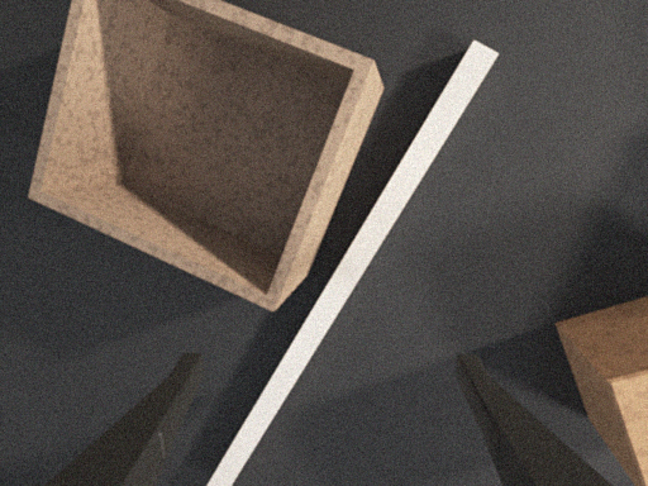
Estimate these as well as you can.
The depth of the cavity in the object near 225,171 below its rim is 4.7 cm.
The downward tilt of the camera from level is 75°.
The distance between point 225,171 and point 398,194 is 7.6 cm.
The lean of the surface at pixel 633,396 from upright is 90°.
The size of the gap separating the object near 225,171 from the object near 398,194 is 1.0 cm.
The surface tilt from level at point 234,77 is 0°.
